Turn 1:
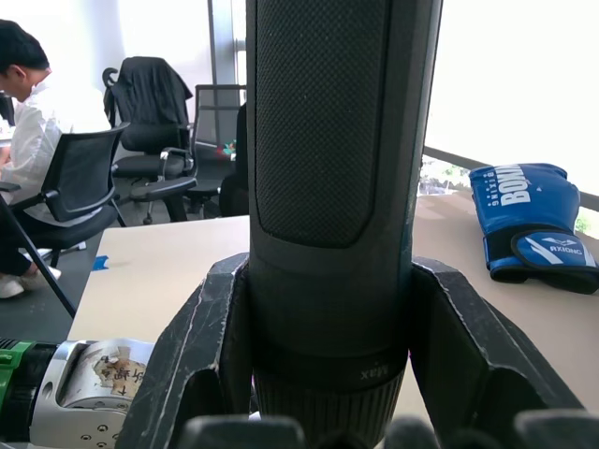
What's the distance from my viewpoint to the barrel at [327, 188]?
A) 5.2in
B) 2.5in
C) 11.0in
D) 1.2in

B

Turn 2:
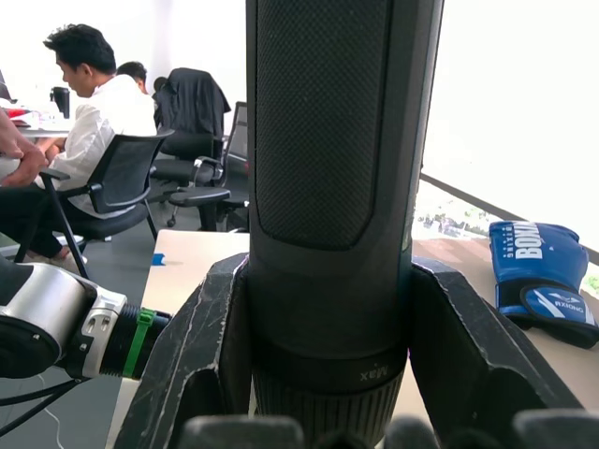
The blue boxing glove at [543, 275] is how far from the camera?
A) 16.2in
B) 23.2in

B

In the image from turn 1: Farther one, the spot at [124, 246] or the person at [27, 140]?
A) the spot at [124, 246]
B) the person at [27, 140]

B

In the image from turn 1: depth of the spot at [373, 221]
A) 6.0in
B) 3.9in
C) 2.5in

C

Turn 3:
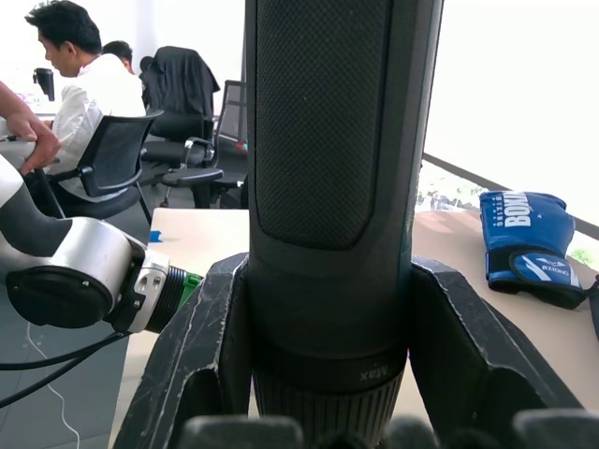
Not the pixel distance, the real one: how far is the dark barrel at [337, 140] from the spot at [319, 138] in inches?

0.1in

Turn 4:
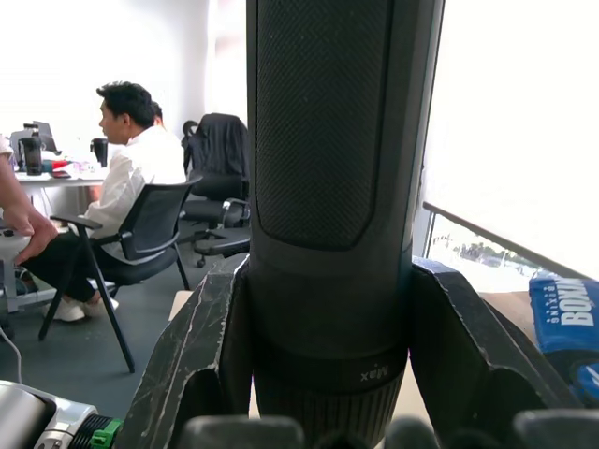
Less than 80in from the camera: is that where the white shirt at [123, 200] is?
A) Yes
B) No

A

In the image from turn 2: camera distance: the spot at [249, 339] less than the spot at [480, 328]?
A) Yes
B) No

B

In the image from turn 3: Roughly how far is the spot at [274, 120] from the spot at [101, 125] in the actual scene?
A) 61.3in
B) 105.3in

A

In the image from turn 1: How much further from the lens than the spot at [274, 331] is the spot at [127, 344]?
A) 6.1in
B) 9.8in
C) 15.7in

A

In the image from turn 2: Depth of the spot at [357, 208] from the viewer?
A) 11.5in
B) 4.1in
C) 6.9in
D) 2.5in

D

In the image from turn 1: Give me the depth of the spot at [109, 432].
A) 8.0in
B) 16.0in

A

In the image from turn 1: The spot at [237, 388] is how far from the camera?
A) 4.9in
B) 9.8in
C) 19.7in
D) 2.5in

D

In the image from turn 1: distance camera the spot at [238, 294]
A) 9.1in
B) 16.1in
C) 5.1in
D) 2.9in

D

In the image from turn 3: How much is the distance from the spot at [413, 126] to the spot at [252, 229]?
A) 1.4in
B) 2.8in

A

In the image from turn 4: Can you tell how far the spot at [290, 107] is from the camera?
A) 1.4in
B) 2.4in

B

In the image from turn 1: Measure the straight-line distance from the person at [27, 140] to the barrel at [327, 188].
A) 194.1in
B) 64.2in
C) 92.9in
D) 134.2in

B

